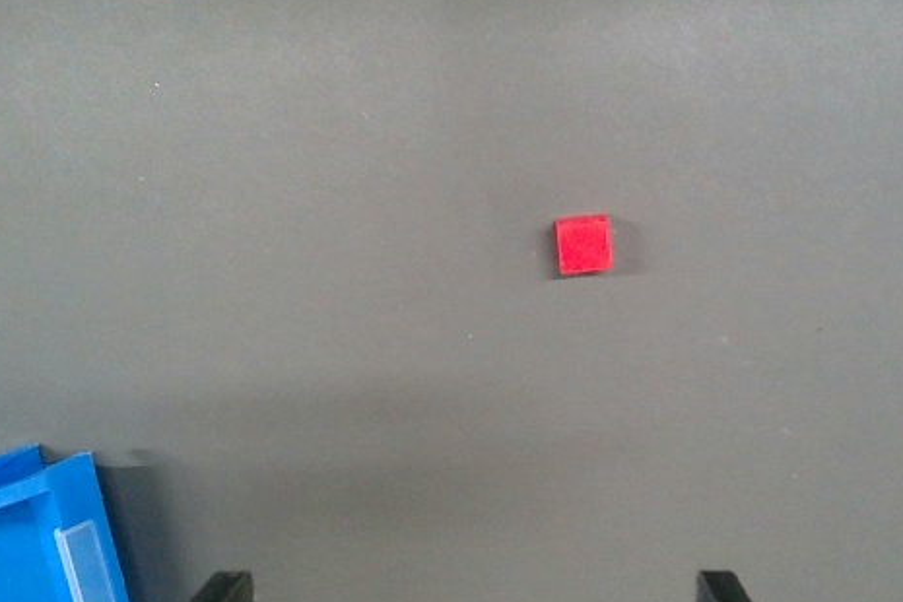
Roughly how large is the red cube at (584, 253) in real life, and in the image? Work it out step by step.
Actual span ≈ 3.9 cm
Opposite edges: (582, 217), (586, 273)
Span in pixels = √((586 - 582)² + (273 - 217)²) = 56 px
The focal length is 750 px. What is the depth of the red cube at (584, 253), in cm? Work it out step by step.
Depth = focal length · actual span / span in pixels = 750 · 3.9 / 56 = 52.2 cm
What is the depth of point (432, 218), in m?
0.55
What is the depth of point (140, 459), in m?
0.61
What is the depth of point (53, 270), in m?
0.58
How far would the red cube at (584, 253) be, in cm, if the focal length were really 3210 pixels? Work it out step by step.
Depth = focal length · actual span / span in pixels = 3210 · 3.9 / 56 = 223.6 cm
